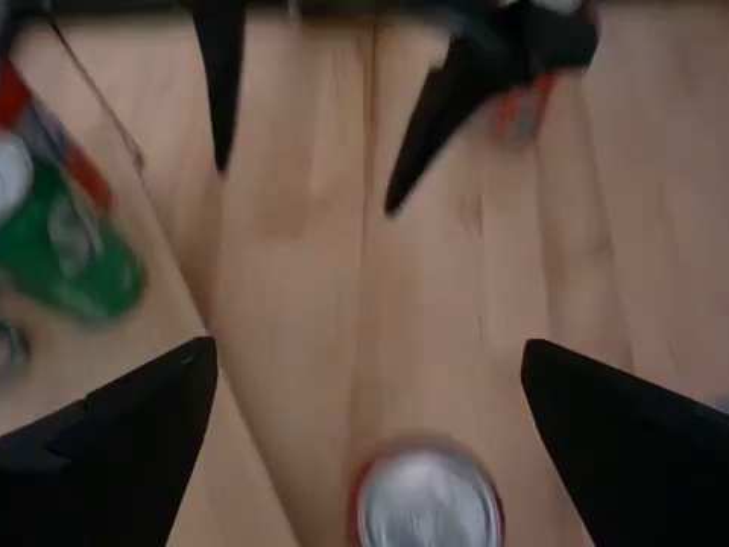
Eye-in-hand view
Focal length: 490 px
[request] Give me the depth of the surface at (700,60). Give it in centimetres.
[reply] 45.1 centimetres
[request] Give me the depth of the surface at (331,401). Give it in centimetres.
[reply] 33.3 centimetres
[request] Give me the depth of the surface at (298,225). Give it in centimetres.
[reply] 39.7 centimetres
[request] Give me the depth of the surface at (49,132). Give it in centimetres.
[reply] 28.4 centimetres
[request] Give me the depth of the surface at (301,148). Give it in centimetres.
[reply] 43.2 centimetres
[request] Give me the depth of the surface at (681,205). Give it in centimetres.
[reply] 38.8 centimetres
